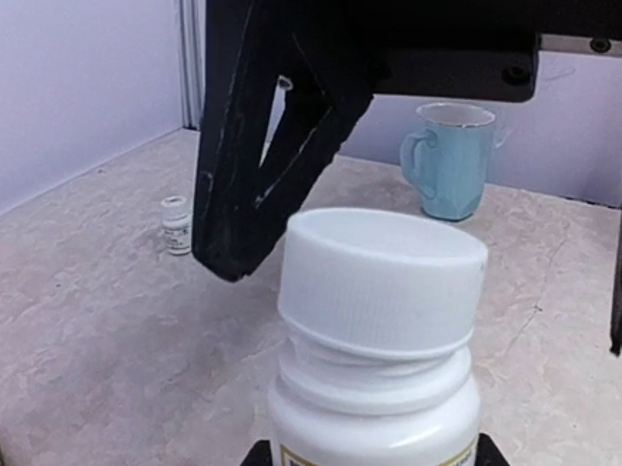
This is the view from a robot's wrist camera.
Prompt: How much more remote from the camera is pixel (548,130) than pixel (274,354)? In millimetres, please. A rough figure will do.
Response: 261 millimetres.

Prompt: Is pixel (323,32) nearer to the camera than pixel (454,331), or the other way round?
Response: Pixel (454,331).

Prompt: Checking: how far is pixel (126,404) from my camera right now? In millimetres, please. A rough figure will do.
Response: 313 millimetres.

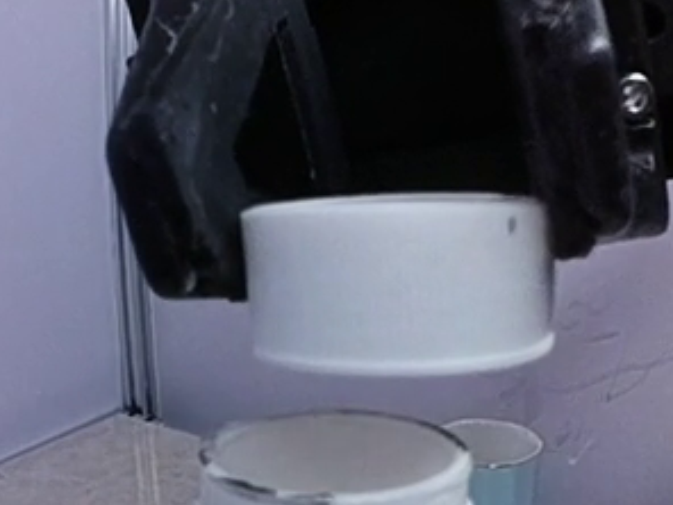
Prompt: How much more remote from the camera is pixel (32,294) than pixel (437,501)? In millimetres, please. A rough figure will do.
Response: 770 millimetres.

Prompt: Is pixel (524,212) nearer to the camera than pixel (487,180), or the other way round?
Response: Pixel (524,212).

Prompt: Checking: how far is pixel (671,28) from my camera right now? In millimetres, please. A rough figure will do.
Response: 126 millimetres.

